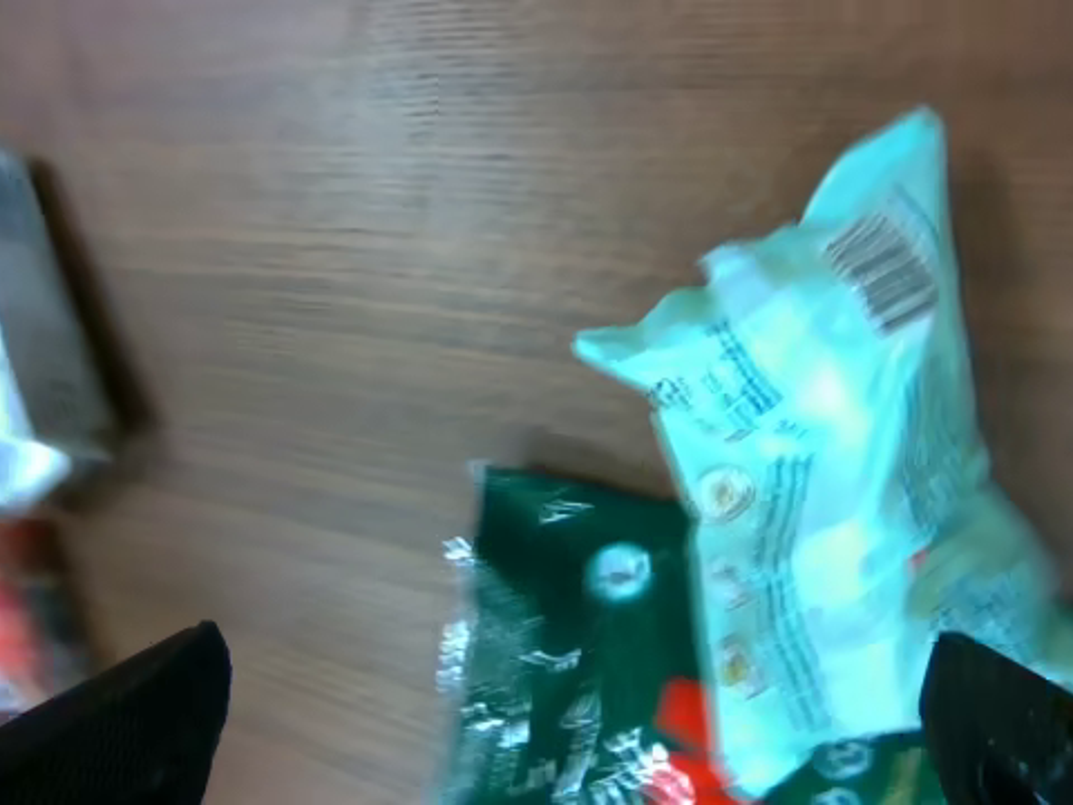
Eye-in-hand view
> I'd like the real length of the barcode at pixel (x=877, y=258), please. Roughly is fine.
around 2 cm
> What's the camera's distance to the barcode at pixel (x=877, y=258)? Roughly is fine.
around 13 cm
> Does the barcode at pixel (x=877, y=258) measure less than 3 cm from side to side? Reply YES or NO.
YES
